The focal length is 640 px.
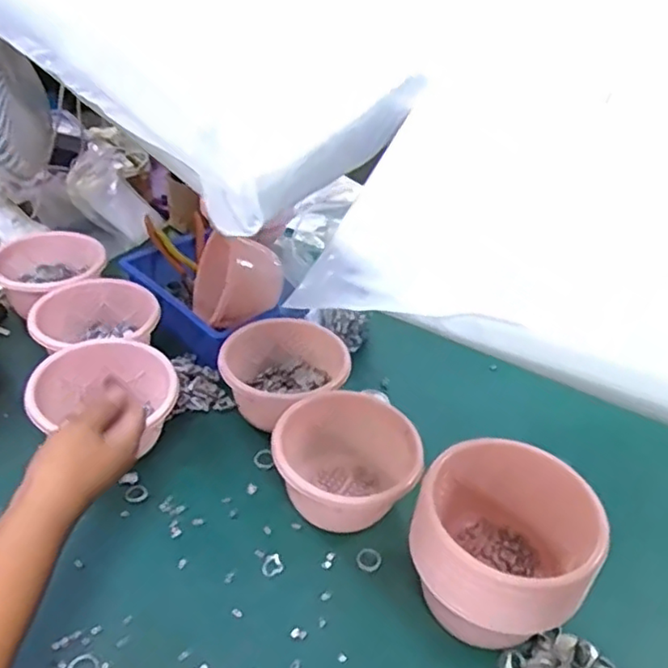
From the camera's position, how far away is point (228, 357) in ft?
2.562

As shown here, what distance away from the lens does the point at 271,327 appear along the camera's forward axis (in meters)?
0.811

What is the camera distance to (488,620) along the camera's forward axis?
0.510 m

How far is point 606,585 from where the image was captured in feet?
2.208

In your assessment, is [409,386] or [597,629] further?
[409,386]

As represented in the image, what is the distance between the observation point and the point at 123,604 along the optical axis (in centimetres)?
58.0

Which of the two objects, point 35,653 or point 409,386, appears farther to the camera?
point 409,386

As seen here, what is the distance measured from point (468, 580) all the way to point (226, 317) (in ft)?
1.483

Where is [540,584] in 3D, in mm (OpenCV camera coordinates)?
(161, 194, 499)

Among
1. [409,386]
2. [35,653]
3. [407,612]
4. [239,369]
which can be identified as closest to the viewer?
[35,653]

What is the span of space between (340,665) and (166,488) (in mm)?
259

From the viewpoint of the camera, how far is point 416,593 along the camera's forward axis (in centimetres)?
60.9

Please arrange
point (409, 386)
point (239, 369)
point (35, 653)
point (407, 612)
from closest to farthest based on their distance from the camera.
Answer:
point (35, 653) < point (407, 612) < point (239, 369) < point (409, 386)

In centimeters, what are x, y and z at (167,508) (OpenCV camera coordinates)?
(-17.3, 18.2, 66.9)

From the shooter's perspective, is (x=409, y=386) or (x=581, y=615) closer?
(x=581, y=615)

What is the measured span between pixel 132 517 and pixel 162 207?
670 millimetres

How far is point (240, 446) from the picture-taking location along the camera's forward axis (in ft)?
2.442

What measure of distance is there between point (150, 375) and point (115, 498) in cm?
14.8

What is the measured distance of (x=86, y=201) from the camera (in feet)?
3.475

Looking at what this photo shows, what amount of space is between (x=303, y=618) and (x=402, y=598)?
0.095 meters

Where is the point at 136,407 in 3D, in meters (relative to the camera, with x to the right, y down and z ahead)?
(-0.169, 0.063, 0.551)

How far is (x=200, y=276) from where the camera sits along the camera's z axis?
90.0 centimetres

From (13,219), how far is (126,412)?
2.107 feet
